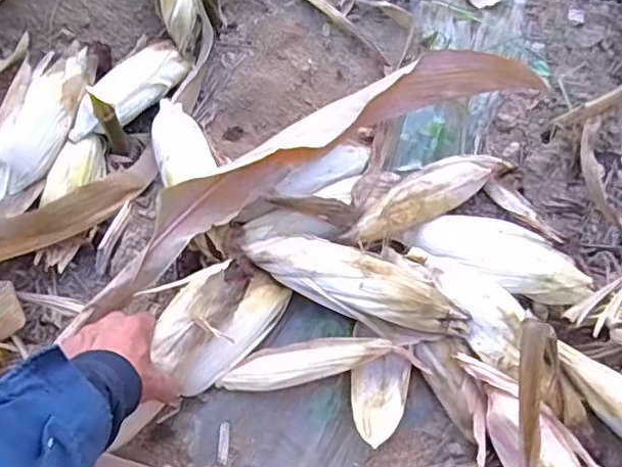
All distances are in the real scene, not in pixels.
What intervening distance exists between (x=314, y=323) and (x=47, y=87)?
0.456 metres

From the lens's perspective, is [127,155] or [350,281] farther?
[127,155]

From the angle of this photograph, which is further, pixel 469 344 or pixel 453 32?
pixel 453 32

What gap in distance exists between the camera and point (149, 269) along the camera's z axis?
626mm

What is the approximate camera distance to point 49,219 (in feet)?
2.234

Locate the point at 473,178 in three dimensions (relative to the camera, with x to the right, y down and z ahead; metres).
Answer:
(0.206, -0.070, 0.753)

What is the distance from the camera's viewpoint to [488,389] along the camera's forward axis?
654 mm

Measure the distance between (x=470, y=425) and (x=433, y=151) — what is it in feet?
1.176

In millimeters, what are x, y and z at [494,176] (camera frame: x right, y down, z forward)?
(247, -77, 801)

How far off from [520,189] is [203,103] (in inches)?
17.79

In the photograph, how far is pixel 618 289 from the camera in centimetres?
69.6

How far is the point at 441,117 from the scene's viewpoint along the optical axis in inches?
32.74

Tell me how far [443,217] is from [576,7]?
44.9cm

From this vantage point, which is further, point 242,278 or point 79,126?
point 79,126

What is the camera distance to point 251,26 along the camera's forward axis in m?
0.872

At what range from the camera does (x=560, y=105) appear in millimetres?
843

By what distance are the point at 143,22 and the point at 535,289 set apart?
669 millimetres

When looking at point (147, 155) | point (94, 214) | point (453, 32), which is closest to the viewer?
point (94, 214)

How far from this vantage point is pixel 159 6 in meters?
0.854

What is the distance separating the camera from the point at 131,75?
77.3 cm

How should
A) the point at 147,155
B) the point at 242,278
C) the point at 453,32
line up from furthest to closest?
the point at 453,32 → the point at 147,155 → the point at 242,278

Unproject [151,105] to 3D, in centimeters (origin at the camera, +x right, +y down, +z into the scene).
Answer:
(-22.1, -17.8, 80.3)

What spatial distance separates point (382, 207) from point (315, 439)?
0.281 m
